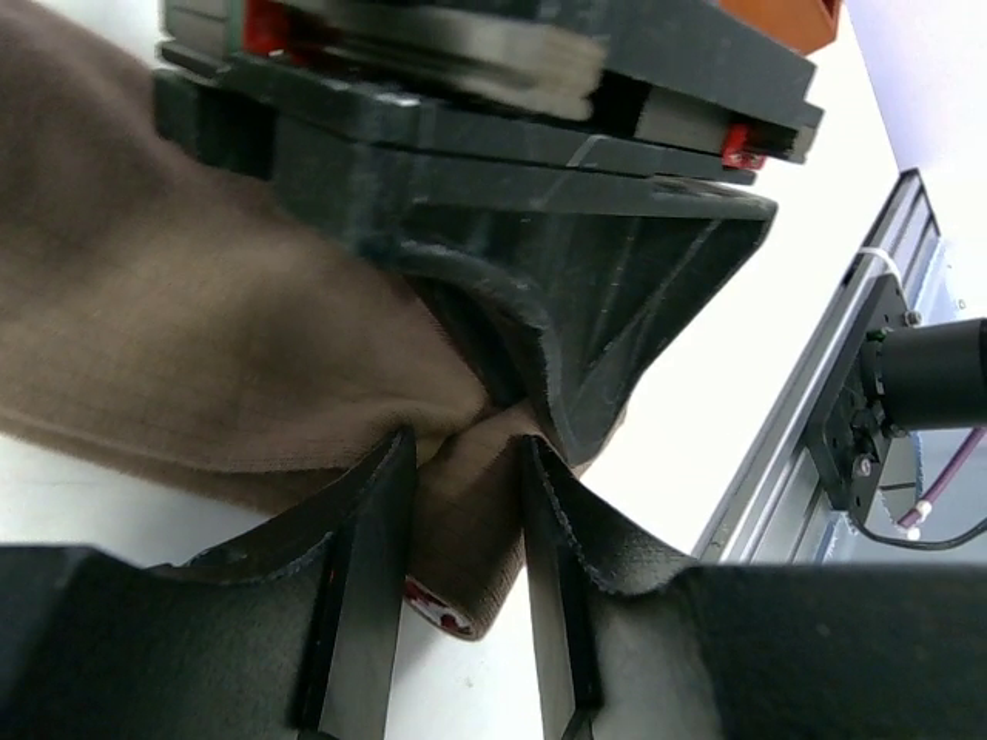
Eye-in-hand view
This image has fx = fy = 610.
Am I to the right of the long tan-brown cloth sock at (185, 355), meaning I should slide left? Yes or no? yes
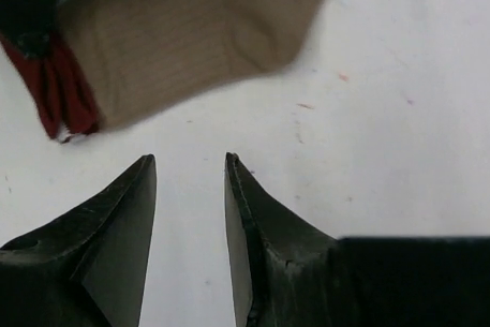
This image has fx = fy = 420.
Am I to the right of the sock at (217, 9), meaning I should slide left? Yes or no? no
